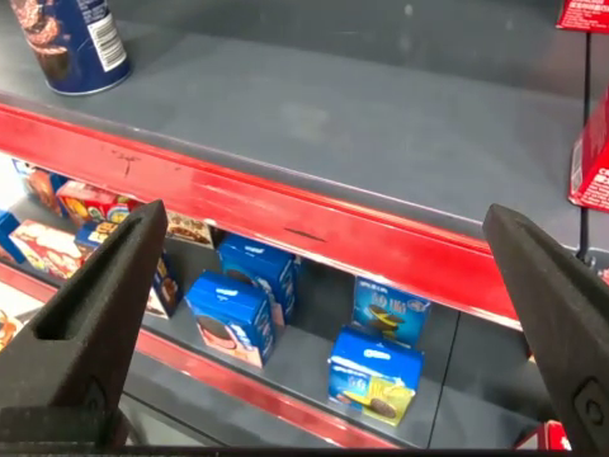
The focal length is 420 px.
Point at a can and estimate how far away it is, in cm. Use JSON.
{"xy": [72, 46], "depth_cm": 29.6}
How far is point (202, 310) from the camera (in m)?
0.55
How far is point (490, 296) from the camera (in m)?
0.23
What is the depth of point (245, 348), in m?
0.58
